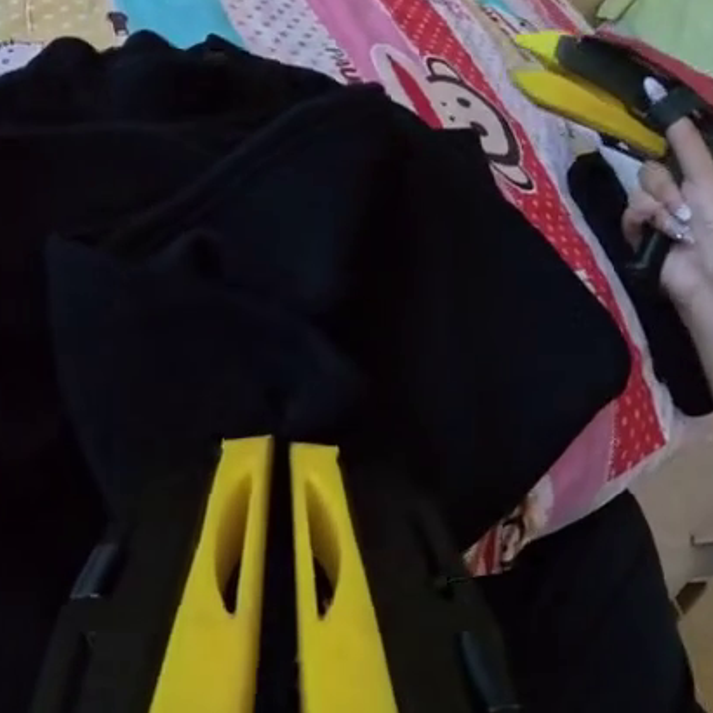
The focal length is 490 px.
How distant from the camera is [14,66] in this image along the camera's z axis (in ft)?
0.901

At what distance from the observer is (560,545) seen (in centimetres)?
47.7

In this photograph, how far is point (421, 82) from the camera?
523 millimetres

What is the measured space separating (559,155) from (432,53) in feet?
0.688

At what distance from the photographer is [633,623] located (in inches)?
16.29

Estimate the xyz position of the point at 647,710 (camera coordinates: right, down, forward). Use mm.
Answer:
(300, 320, 347)

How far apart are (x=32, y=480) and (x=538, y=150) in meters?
0.642

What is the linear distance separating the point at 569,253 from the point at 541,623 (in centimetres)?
38.1

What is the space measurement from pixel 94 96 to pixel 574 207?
54.4 cm

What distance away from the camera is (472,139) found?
436mm

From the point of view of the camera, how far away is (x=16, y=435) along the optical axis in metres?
0.161

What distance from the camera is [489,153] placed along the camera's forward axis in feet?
1.716

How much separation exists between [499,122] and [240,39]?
0.316 m

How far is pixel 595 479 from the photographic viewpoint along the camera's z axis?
1.340ft

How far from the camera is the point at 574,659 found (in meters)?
0.394

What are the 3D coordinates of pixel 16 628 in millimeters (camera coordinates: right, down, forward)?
(-133, 103, 140)

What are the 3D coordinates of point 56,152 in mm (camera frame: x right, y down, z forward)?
(-149, -113, 215)
